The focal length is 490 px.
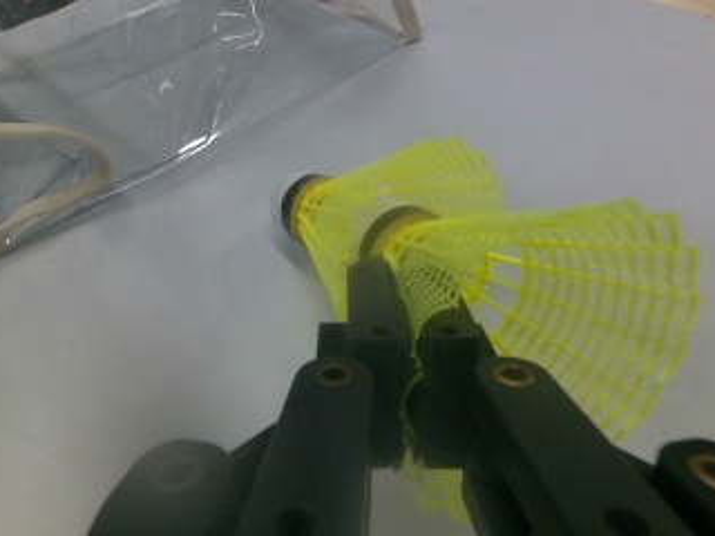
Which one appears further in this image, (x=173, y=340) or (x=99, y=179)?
(x=99, y=179)

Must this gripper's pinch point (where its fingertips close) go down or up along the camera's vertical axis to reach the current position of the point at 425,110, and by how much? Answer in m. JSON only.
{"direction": "up", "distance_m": 0.081}

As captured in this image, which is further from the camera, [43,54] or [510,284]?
[43,54]

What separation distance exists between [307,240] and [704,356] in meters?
0.122

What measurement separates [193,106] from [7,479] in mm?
194

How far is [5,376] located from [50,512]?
6.0cm

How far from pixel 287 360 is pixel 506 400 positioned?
10.5 centimetres

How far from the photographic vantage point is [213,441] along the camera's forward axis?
146 millimetres

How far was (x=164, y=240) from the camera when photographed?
0.204m

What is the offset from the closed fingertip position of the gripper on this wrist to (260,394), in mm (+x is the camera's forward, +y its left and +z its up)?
(40, 38, -34)

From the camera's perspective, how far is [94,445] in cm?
15.0

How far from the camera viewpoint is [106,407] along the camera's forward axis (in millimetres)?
158

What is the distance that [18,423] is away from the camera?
0.525ft

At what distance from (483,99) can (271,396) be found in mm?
167

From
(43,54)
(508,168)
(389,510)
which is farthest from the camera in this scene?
(43,54)

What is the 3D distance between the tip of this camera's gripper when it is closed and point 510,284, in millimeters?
50

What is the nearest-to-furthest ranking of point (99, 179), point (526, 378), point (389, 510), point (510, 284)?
1. point (526, 378)
2. point (389, 510)
3. point (510, 284)
4. point (99, 179)

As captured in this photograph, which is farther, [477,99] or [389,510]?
[477,99]

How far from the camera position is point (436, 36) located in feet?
0.890

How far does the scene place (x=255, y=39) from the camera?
302mm

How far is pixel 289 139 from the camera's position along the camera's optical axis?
0.233 meters

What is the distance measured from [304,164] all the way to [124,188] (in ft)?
0.288

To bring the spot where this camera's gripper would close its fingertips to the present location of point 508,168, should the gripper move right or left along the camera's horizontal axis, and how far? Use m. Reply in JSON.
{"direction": "right", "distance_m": 0.054}

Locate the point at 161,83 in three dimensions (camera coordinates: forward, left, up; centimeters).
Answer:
(28.8, 11.7, 11.1)

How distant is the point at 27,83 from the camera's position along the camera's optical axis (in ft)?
1.037

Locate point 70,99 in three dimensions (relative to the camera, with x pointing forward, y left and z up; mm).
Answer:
(294, 177, 104)

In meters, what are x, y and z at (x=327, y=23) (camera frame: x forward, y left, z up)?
(0.298, 0.019, 0.151)
